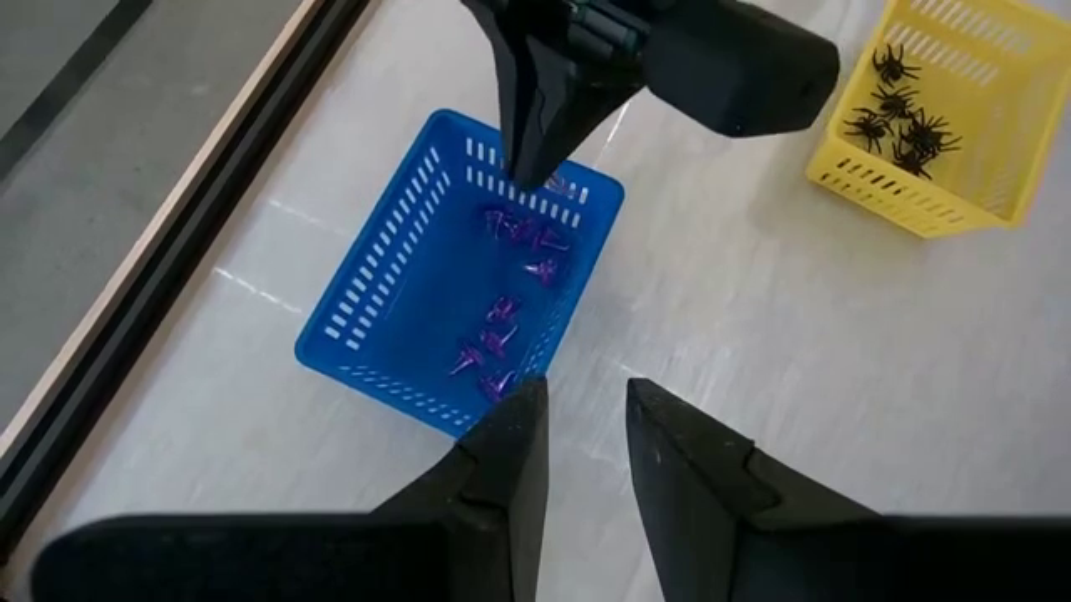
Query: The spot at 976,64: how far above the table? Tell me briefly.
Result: It's 0.7 in up.
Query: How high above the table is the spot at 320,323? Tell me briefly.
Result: It's 2.2 in up.
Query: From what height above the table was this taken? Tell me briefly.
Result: It's 12.4 in up.
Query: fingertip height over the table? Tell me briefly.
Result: I'd estimate 8.1 in.
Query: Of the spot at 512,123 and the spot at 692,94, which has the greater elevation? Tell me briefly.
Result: The spot at 692,94 is higher.
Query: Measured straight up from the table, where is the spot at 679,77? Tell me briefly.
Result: It's 7.4 in up.
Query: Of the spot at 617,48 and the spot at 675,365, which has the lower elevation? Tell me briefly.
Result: The spot at 675,365 is lower.
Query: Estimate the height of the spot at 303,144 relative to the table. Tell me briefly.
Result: Its height is 0.0 in.
